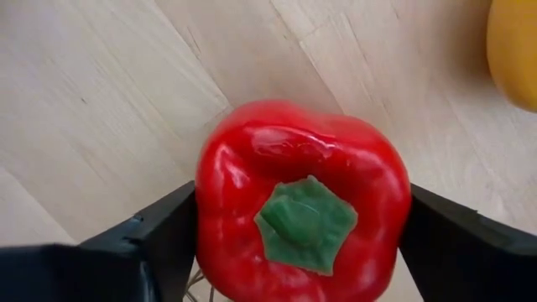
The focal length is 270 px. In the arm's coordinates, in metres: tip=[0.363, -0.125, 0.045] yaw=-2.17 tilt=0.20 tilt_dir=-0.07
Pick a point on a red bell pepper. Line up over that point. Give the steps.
Red bell pepper: at (302, 201)
Spot straight below the gripper: (294, 196)
Error right in the image ≈ 0.002 m
Error up in the image ≈ 0.009 m
Image right, in the arm's axes = (cos(yaw), sin(yaw)) = (cos(-2.17), sin(-2.17)) = (-0.564, -0.826)
Image up, in the arm's axes = (-sin(yaw), cos(yaw)) = (0.826, -0.564)
Move = error right · image right + error up · image up = 0.002 · (-0.564, -0.826) + 0.009 · (0.826, -0.564) = (0.006, -0.007) m
Target = tip + move = (0.363, -0.125) + (0.006, -0.007) = (0.369, -0.132) m
Length of the move = √(0.006² + (-0.007)²) = 0.009 m
Lined up to begin with (within 0.02 m)? 0.009 < 0.02, so yes
